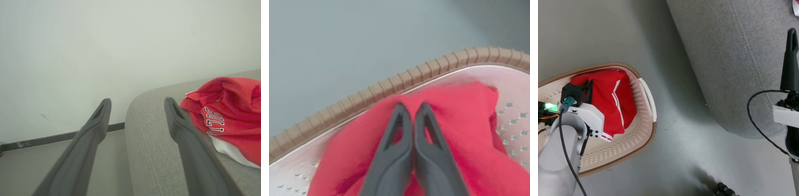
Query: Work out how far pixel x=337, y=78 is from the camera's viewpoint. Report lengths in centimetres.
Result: ~38.7 cm
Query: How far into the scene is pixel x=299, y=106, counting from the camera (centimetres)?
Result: ~37.1 cm
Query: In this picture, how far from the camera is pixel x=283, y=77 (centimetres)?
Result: ~38.5 cm
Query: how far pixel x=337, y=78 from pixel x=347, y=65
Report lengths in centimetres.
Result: ~2.6 cm
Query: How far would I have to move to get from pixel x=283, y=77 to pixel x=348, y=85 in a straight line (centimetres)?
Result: ~9.4 cm
